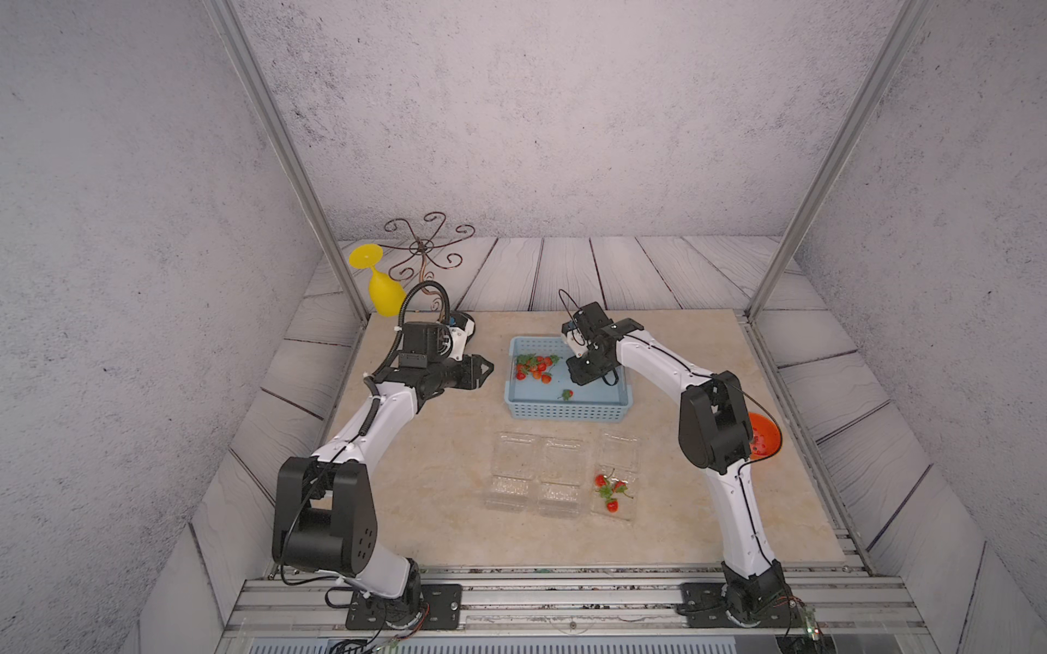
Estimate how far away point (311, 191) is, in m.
0.958
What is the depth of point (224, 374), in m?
0.717
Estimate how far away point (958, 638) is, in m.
0.665
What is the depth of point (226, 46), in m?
0.734
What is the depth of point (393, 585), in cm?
61.7
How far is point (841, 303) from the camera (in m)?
0.921
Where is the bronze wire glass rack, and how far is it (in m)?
(423, 248), 0.939 m
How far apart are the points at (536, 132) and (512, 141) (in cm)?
5.7
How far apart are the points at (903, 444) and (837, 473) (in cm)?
19.5
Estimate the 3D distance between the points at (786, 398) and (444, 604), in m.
0.952
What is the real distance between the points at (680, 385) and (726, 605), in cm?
44.3
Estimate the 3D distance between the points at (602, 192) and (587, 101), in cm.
20.4
